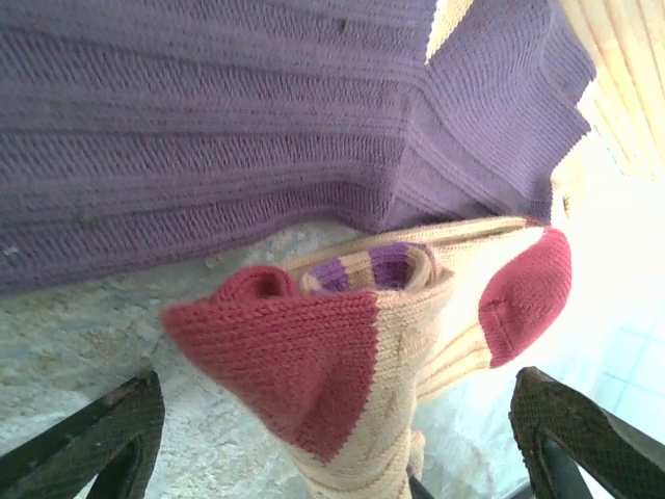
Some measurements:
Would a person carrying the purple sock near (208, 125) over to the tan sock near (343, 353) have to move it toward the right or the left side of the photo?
Right.
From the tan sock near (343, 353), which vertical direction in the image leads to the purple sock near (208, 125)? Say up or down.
Up.
